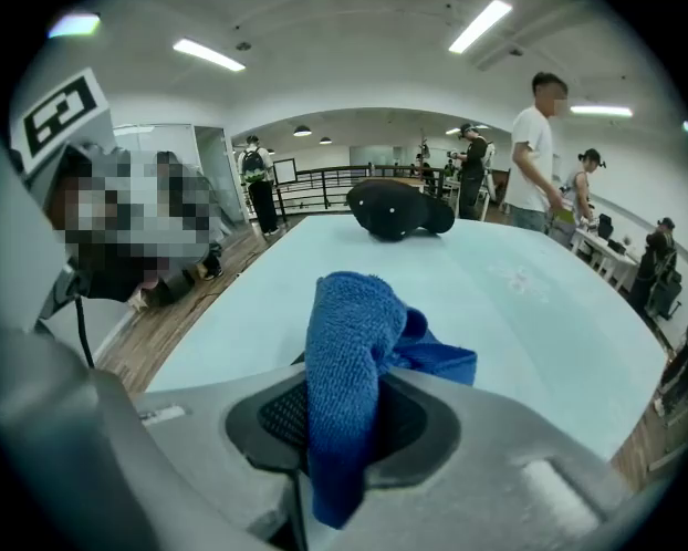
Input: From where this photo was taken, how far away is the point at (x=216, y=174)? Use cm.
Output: 265 cm
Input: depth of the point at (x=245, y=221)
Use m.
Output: 3.58 m
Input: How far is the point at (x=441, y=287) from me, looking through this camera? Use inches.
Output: 10 in
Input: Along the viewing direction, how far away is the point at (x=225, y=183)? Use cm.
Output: 287 cm
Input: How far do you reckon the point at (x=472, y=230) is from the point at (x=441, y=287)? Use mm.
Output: 399 mm
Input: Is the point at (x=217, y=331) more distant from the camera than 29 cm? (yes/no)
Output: no
